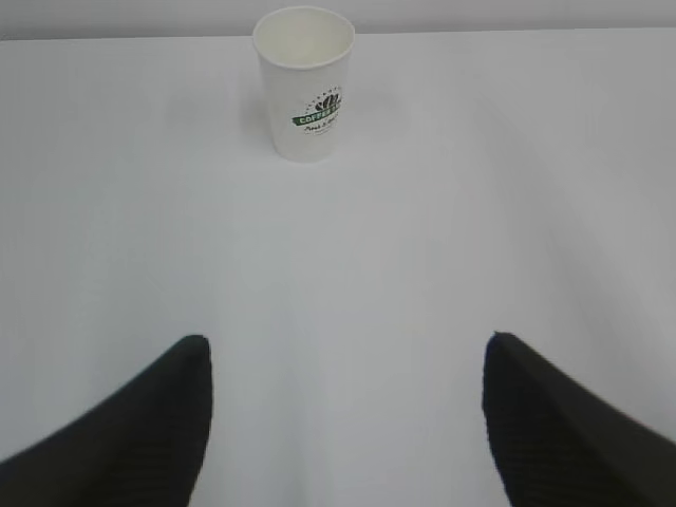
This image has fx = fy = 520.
Work out how far the spot at 611,345 is from the camera's viewpoint.
=> 0.395 m
How far does the paper cup located at 304,86 lie from the point of view of this shot?
=> 0.420 m
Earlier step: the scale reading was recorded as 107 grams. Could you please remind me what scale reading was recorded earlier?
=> The scale reading recorded earlier was 107 grams.
Can you tell how far the spot at 280,373 is from the camera?
=> 0.370 m
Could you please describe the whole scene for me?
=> A white paper cup with a green and black coffee logo stands near the far edge of a plain, pale surface. Two dark, blurry gripper fingers reach in from the bottom corners, and the surface between them and the cup is clear.
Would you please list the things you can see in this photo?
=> I can see a white paper cup with a coffee logo on a pale surface, with two dark gripper fingers at the lower edge.
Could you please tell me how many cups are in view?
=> Just one cup.
